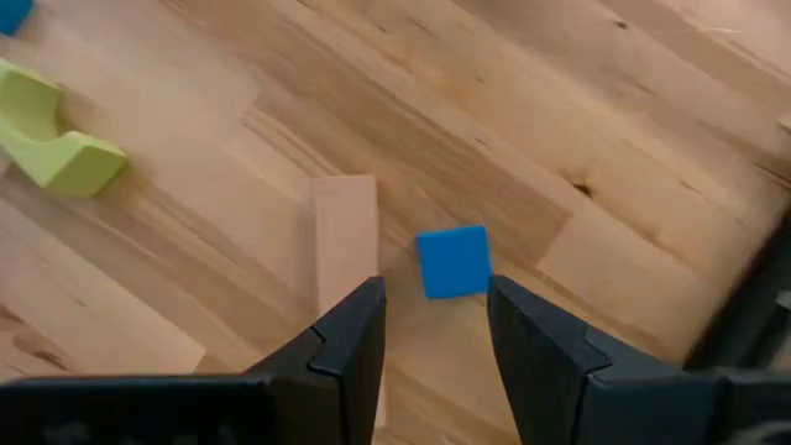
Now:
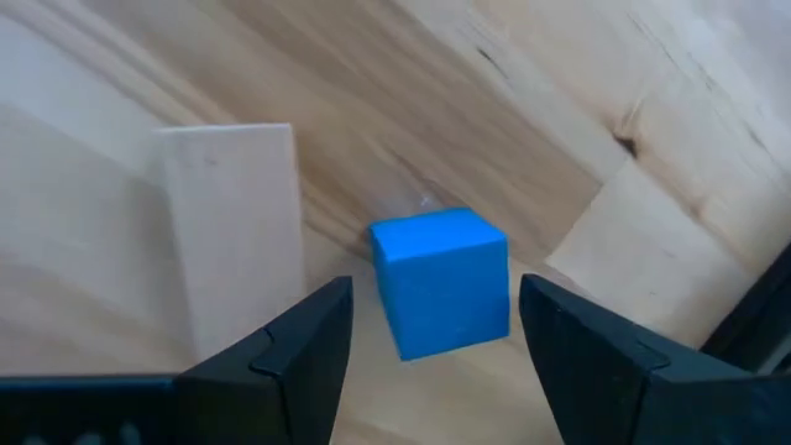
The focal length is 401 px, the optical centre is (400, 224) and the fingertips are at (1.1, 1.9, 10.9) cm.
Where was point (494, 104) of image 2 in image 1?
[489, 167]
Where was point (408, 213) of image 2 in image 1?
[439, 228]
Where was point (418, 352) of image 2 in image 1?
[437, 295]
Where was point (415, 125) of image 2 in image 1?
[444, 180]
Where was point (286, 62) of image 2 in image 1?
[373, 147]
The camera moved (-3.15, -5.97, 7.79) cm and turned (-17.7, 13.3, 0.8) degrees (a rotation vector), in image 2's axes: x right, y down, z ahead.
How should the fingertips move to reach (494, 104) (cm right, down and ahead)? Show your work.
In image 1: (489, 167)
Lens distortion: small
Corrected for the turn = (489, 167) rotated by (17.7, -13.3, -0.8) degrees = (396, 32)
Parallax in x = 396 - 494 = -98 px
Pixels from centre = 396 - 400 = -4 px
Depth = (focal length * move right - pixels from centre * move ahead) / parallax = (401 * (-3.15) - (-4) * 7.79) / (-98) = (-1263.15 - (-31.16)) / (-98) = -1231.99 / (-98) = 12.6 cm
Right of the camera = (x - centre x) * depth / focal length = (494 - 400) * 12.6 / 401 = 3.0 cm
Down from the camera = (y - centre y) * depth / focal length = (104 - 224) * 12.6 / 401 = -3.8 cm
Offset = (right, down, depth) - fingertips = (3.0, -3.8, 12.6) - (1.1, 1.9, 10.9) = (1.9, -5.7, 1.7) cm
Between the fingers? no
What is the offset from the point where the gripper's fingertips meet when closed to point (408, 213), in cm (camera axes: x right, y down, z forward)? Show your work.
In image 1: (439, 228)
Lens distortion: small
Corrected for the turn = (439, 228) rotated by (17.7, -13.3, -0.8) degrees = (343, 100)
Parallax in y = 100 - 213 = -113 px
Pixels from centre = 100 - 224 = -124 px
Depth = (focal length * move down - pixels from centre * move ahead) / parallax = (401 * (-5.97) - (-124) * 7.79) / (-113) = (-2393.97 - (-965.96)) / (-113) = -1428.01 / (-113) = 12.6 cm
Right of the camera = (x - centre x) * depth / focal length = (408 - 400) * 12.6 / 401 = 0.3 cm
Down from the camera = (y - centre y) * depth / focal length = (213 - 224) * 12.6 / 401 = -0.3 cm
Offset = (right, down, depth) - fingertips = (0.3, -0.3, 12.6) - (1.1, 1.9, 10.9) = (-0.8, -2.2, 1.7) cm
Between the fingers? no
